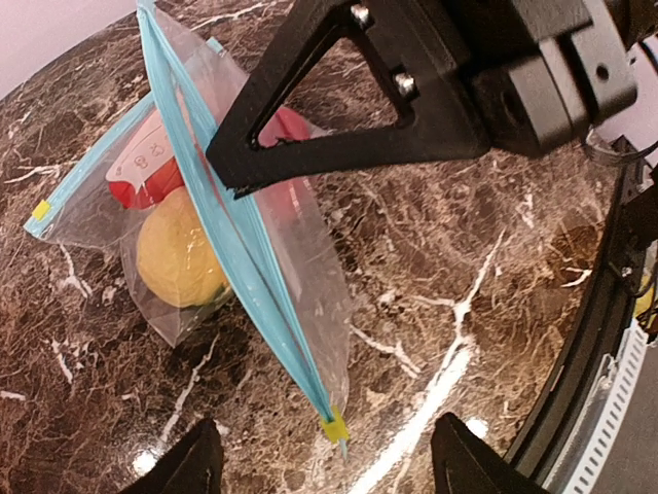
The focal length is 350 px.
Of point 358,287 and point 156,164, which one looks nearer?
point 156,164

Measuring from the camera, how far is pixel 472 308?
0.279m

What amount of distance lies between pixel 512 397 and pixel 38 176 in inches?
19.61

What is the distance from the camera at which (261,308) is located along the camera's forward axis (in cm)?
11.7

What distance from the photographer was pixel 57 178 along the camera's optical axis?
28.1 centimetres

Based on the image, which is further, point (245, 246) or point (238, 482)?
point (238, 482)

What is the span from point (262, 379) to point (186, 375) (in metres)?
0.056

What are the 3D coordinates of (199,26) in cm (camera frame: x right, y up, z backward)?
(-16.2, 29.9, -39.1)

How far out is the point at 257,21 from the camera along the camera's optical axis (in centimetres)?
40.5

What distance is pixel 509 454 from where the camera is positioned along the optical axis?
0.231 meters

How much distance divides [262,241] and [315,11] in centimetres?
7.2

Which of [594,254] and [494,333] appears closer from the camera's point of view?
[494,333]

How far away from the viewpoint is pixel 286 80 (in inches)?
3.47

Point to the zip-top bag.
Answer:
[299,279]

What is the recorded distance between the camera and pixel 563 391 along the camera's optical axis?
25.5 cm

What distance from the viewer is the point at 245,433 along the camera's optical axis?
22.3 centimetres

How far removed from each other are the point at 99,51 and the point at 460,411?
0.578 metres

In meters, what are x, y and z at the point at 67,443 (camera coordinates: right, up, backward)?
(-0.197, -0.151, -0.196)
